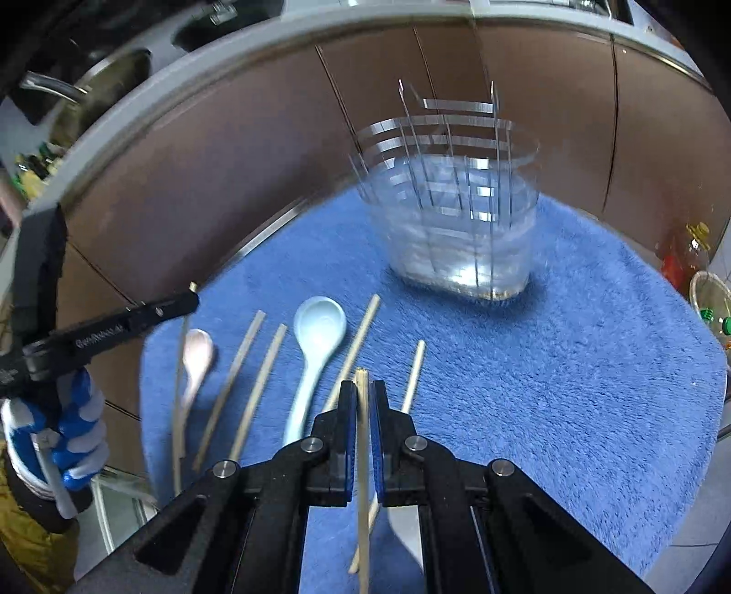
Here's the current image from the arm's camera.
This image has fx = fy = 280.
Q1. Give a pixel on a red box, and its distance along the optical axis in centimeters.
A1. I don't see the red box anywhere in the frame.

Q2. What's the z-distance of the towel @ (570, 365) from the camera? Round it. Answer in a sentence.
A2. It's about 17 cm away.

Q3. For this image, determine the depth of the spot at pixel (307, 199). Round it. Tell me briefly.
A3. Estimated at 54 cm.

